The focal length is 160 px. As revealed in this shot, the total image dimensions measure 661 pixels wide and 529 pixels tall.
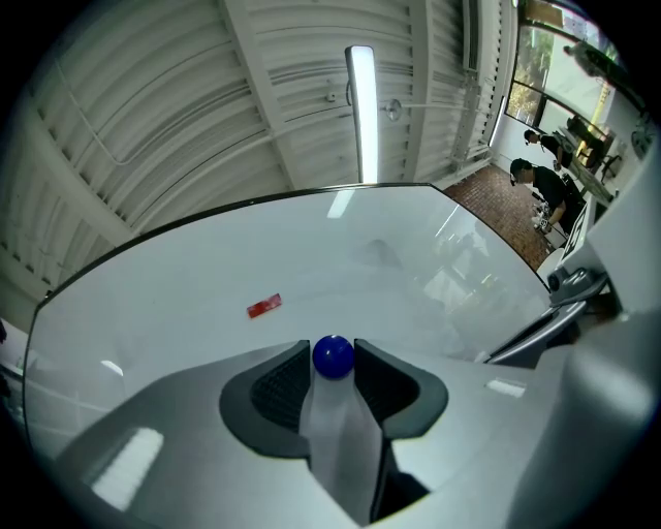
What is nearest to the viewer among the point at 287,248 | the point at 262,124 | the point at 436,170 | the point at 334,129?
the point at 287,248

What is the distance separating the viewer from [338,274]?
136 millimetres

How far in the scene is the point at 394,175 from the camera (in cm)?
196.5

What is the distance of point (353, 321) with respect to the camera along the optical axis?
124mm

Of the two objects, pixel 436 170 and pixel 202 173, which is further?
pixel 436 170

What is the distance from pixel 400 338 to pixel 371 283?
52 millimetres

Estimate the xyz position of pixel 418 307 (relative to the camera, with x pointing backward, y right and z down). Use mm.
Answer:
(-126, 79, 39)

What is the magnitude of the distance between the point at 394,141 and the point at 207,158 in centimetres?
198.3

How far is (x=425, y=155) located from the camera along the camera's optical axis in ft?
5.832

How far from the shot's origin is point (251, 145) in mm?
808

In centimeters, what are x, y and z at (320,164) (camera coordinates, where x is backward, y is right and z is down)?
(-142.5, -9.8, -100.6)

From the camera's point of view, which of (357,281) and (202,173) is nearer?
(357,281)

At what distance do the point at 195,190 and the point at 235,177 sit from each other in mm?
369

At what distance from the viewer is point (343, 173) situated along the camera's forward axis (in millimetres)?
1619

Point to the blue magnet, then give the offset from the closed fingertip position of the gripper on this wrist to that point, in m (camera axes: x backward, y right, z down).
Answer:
[333,355], offset (0.019, -0.006, 0.005)

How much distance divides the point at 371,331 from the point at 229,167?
1537mm

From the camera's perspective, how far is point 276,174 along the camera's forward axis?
4.304 ft

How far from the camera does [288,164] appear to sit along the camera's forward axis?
1.099 metres
